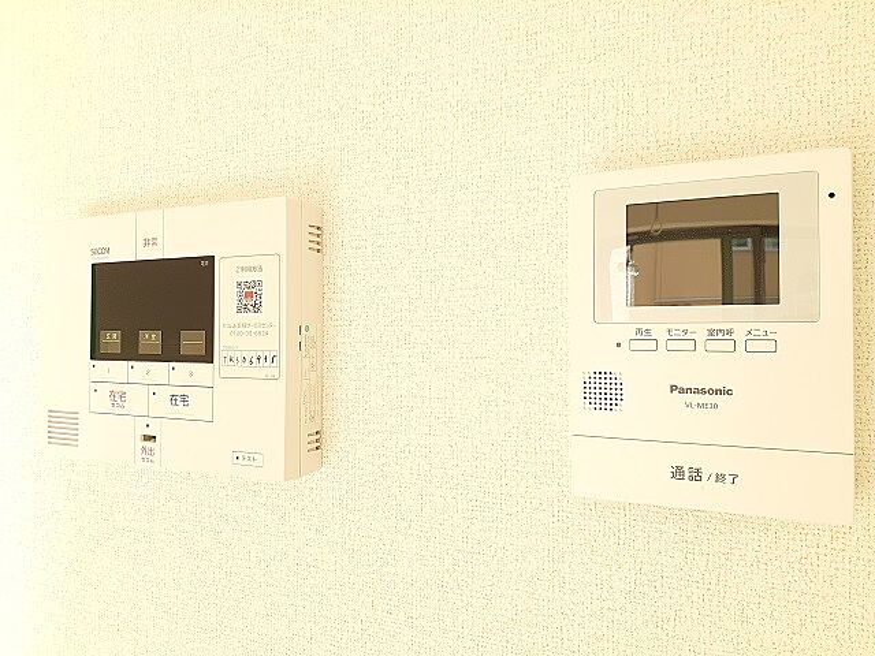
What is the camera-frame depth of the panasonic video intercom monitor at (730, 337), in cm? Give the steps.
Edges: (711, 161), (711, 511)
True size across the view ≈ 17.8 cm
Size in the image = 511 − 161 = 350 px
Focal length ≈ 680 px
Depth = focal length × true size ÷ size in the image = 680 × 17.8 ÷ 350 = 34.6 cm
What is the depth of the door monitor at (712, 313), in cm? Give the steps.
Edges: (723, 160), (723, 513)
True size across the view ≈ 18.0 cm
Size in the image = 513 − 160 = 353 px
Depth = focal length × true size ÷ size in the image = 680 × 18.0 ÷ 353 = 34.7 cm
